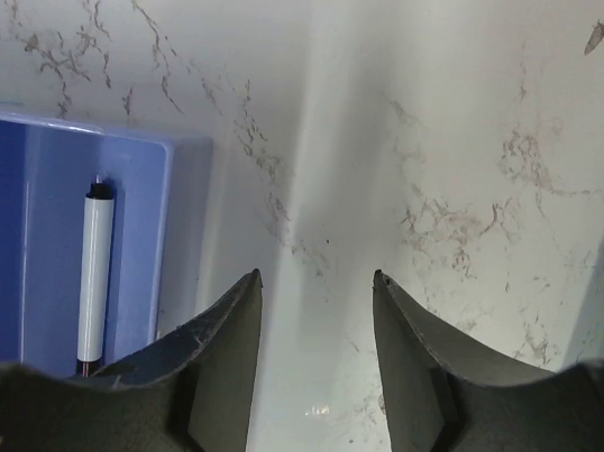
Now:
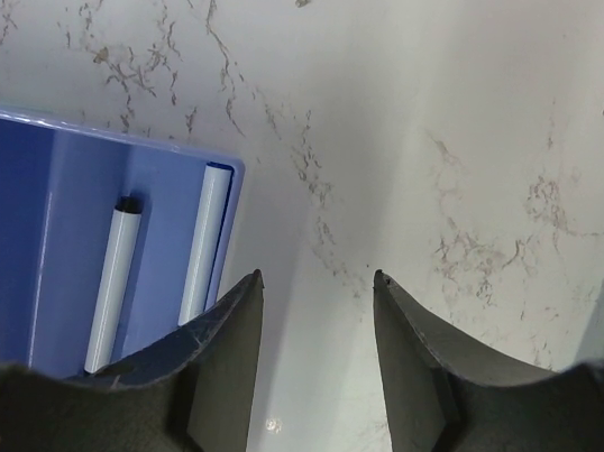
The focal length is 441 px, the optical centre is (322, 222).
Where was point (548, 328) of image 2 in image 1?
[539, 299]
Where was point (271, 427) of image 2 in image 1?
hidden
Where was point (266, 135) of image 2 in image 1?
[206, 110]
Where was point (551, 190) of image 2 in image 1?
[529, 145]
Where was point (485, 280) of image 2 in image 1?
[461, 251]
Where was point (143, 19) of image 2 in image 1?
[67, 1]
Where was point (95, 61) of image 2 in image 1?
[27, 49]
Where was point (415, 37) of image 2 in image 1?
out of view
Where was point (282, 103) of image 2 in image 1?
[218, 75]
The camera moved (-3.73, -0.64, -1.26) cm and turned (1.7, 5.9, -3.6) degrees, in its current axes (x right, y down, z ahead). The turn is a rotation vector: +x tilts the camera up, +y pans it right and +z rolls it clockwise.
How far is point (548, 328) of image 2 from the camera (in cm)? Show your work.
Same point in image 1: (539, 299)
Lens distortion: small
Corrected for the turn = (539, 299) rotated by (-1.7, -5.9, 3.6) degrees = (481, 321)
Shift in x = 481 - 548 = -67 px
Pixels from centre = 481 - 322 = 159 px
Depth = (focal length × move right - pixels from centre × move ahead) / shift = (441 × (-3.73) - 159 × (-1.26)) / (-67) = (-1644.93 - (-200.34)) / (-67) = -1444.59 / (-67) = 21.6 cm
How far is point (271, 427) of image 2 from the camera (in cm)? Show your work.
Same point in image 1: hidden, so can't triangulate
Depth by eye ≈ 20.4 cm
